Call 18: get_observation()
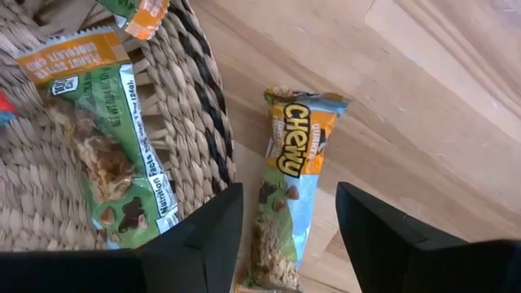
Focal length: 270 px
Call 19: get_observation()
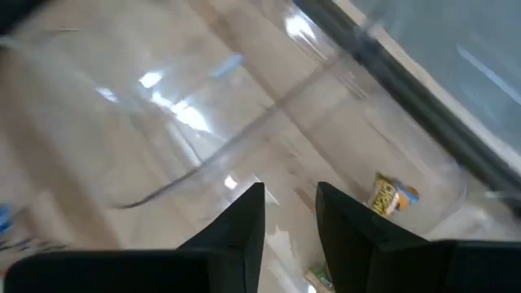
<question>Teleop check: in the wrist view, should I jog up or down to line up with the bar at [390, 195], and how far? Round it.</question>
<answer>Down by 3 inches</answer>
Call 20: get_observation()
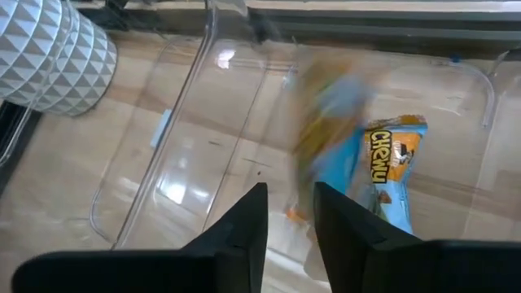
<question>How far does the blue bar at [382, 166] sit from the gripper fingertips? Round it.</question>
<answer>About 3 inches</answer>
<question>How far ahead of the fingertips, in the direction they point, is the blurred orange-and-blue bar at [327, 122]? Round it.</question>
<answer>About 4 inches</answer>
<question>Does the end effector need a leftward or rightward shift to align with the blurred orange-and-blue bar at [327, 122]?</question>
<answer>Right</answer>
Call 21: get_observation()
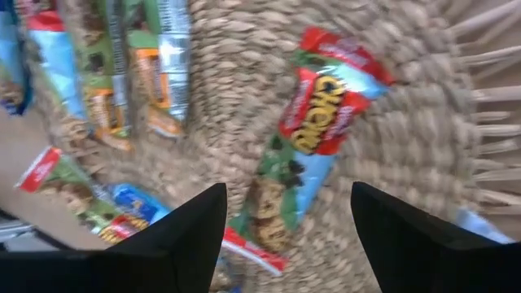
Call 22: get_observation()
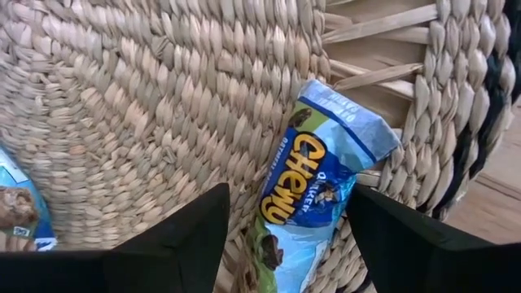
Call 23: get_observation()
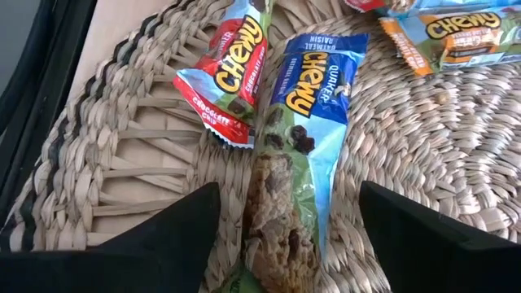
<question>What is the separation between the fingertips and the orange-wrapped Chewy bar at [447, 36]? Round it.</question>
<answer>About 4 inches</answer>
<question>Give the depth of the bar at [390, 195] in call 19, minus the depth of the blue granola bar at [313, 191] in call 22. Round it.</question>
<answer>6 inches</answer>
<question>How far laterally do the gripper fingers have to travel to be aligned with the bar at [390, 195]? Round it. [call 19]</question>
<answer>Right by 4 inches</answer>
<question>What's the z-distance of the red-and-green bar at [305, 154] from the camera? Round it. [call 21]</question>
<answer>About 5 inches</answer>
